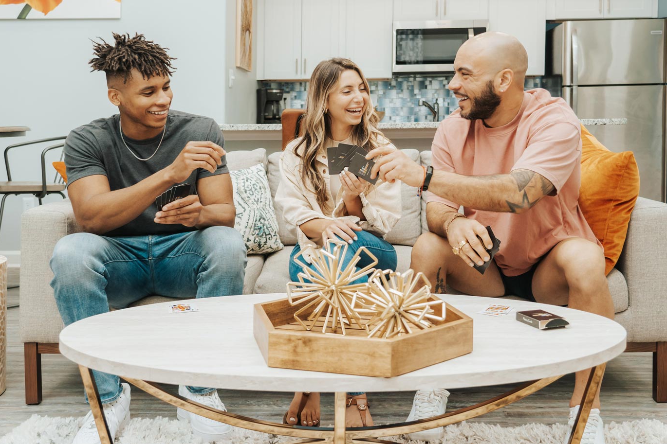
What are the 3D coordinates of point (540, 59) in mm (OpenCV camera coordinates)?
(1776, -1404, 5890)

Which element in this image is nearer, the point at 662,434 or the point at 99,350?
the point at 99,350

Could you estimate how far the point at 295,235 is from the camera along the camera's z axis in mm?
2546

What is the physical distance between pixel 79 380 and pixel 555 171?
1589mm

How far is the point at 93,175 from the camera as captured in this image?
1.93m

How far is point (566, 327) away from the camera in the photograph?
125 cm

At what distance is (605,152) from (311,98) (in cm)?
94

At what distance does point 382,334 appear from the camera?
104 centimetres

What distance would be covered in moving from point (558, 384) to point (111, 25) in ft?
11.4

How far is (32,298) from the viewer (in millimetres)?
2003

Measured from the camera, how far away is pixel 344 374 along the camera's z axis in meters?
0.97

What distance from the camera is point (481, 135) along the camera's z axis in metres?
2.00

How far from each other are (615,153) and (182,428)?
1464 mm

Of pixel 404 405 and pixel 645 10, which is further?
pixel 645 10

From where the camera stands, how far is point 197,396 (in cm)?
175

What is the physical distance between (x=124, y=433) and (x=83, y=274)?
42 cm

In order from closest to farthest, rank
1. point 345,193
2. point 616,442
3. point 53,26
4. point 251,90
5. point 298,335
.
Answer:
point 298,335, point 616,442, point 345,193, point 53,26, point 251,90

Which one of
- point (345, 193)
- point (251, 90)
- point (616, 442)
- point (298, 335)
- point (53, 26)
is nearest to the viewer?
point (298, 335)

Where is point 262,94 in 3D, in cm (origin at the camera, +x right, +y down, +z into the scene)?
(-62, -111, 586)

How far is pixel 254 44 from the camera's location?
5.77 meters

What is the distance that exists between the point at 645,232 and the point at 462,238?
2.25 feet

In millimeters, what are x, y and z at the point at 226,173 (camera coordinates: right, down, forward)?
(-326, -149, 2062)
